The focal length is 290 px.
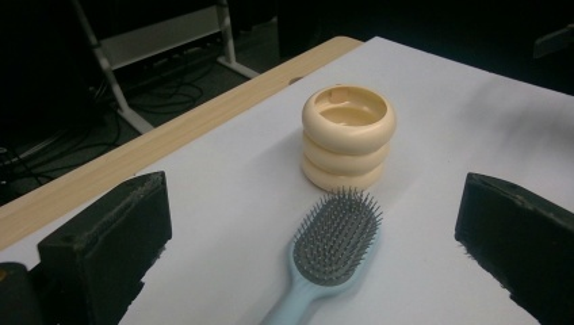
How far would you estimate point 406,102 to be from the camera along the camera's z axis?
49.5cm

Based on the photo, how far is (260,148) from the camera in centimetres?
41.9

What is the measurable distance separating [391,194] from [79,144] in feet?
5.287

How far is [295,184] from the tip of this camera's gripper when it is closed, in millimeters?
259

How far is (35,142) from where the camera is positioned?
1.437 meters

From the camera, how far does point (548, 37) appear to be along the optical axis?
37.5 cm

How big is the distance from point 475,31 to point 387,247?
54.6 cm

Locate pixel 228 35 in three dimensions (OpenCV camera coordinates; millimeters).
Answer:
(-374, -803, 1857)

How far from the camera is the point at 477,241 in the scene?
0.082 metres

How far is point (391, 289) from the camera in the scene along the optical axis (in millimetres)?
280

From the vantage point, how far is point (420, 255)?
11.95 inches

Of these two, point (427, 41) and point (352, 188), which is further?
point (427, 41)

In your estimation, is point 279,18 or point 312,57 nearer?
point 312,57

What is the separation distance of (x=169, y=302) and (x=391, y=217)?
248 millimetres

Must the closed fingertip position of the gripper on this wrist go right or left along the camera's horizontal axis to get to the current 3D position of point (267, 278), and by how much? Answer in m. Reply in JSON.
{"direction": "left", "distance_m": 0.029}

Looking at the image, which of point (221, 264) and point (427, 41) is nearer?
point (221, 264)

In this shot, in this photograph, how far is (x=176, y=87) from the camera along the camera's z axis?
1828 millimetres

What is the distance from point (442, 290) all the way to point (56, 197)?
18.67 inches

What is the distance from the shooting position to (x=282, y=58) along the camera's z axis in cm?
185.6

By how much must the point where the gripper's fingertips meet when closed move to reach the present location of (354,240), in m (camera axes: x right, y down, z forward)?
(0.055, 0.068, 0.171)

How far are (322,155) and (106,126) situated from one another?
1.599 m

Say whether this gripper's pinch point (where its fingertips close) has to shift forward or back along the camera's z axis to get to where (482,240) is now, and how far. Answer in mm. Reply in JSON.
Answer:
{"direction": "back", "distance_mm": 34}

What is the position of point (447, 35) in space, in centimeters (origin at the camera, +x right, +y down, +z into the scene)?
(35.7, -28.2, 65.0)

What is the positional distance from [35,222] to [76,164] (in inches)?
47.95

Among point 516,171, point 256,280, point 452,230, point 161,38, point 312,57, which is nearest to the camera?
point 256,280

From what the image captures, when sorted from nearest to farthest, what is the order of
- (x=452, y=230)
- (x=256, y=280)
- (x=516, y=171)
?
(x=256, y=280) < (x=452, y=230) < (x=516, y=171)

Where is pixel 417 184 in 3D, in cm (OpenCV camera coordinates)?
(16.5, 2.8, 37.0)
